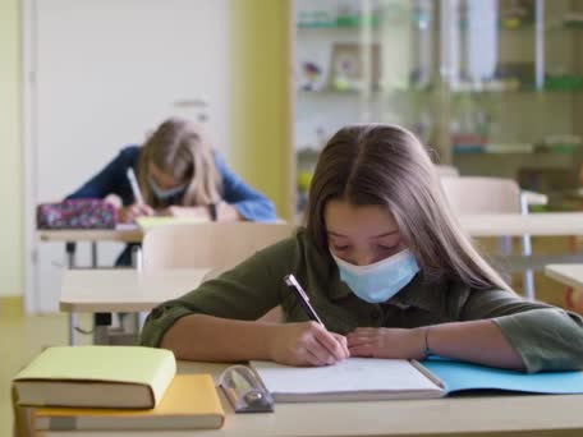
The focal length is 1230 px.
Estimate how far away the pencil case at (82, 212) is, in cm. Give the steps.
Edge pixels: (36, 214), (118, 214)
Physical size ≈ 28.0 cm
Size in pixels = 118 - 36 = 82 px
Depth = focal length * physical size / size in pixels = 1230 * 28.0 / 82 = 420.0 cm
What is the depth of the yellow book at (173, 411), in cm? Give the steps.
Edge pixels: (31, 411), (223, 409)
Physical size ≈ 20.9 cm
Size in pixels = sqrt((223 - 31)^2 + (411 - 409)^2) = 192 px
Depth = focal length * physical size / size in pixels = 1230 * 20.9 / 192 = 133.9 cm
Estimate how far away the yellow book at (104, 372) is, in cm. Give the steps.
Edge pixels: (15, 375), (173, 378)
Physical size ≈ 17.4 cm
Size in pixels = sqrt((173 - 15)^2 + (378 - 375)^2) = 158 px
Depth = focal length * physical size / size in pixels = 1230 * 17.4 / 158 = 135.5 cm
